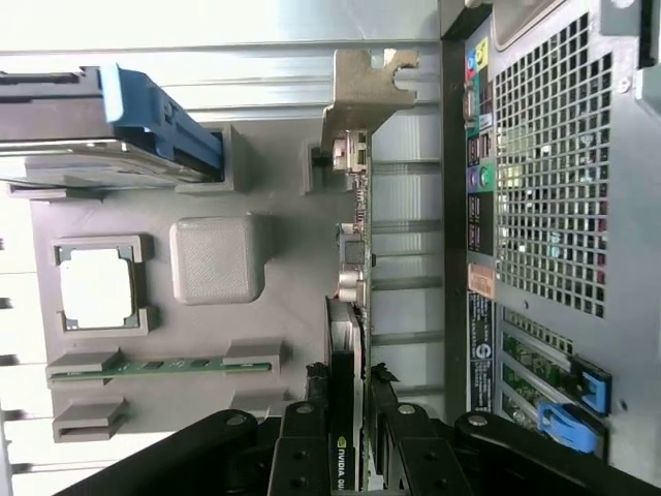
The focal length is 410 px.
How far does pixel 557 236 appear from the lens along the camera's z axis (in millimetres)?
172

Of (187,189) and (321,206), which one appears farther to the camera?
(321,206)

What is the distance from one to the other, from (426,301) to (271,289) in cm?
10.9

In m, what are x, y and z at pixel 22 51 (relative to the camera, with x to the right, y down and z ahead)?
(-0.200, -0.131, 0.262)

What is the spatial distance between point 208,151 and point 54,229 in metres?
0.138

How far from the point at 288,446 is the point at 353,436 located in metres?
0.058

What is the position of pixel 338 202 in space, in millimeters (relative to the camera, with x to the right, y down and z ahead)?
(6, -34, 276)

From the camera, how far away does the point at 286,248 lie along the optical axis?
0.910ft

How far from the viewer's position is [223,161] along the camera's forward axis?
0.232 m

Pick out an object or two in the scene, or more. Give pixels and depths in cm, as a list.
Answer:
- tray [280, 310]: 28.1 cm
- gpu [352, 341]: 14.2 cm

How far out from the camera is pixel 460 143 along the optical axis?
0.858 feet

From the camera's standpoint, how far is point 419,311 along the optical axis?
290 millimetres

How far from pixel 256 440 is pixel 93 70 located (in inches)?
4.38

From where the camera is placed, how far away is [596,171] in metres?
0.145

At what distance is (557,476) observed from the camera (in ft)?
0.263

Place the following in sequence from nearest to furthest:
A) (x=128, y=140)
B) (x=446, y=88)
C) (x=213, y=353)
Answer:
(x=128, y=140), (x=446, y=88), (x=213, y=353)

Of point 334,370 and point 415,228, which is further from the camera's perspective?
point 415,228

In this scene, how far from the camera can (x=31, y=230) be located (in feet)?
0.889
